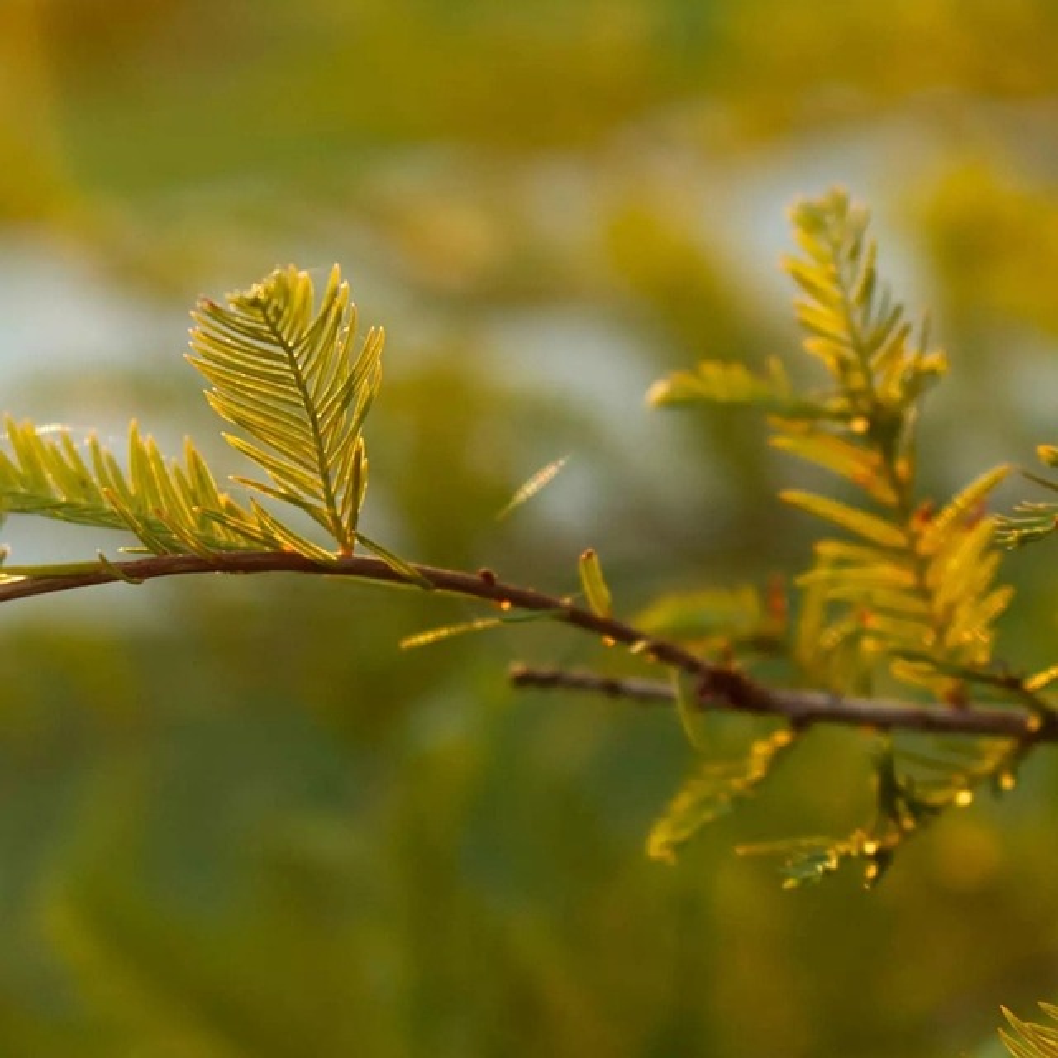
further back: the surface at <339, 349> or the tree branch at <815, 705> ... the tree branch at <815, 705>
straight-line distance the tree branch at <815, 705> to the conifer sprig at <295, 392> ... 4.0 inches
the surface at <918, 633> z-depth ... 14.6 inches
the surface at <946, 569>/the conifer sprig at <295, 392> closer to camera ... the conifer sprig at <295, 392>
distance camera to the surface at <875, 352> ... 14.7 inches
